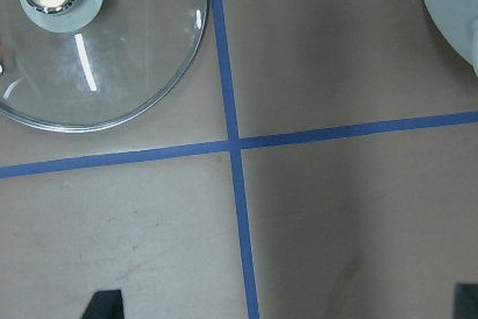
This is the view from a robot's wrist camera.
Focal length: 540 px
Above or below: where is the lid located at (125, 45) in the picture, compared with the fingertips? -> above
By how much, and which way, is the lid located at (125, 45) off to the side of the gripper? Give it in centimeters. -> left by 11.7
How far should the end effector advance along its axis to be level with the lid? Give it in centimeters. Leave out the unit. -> 32.8
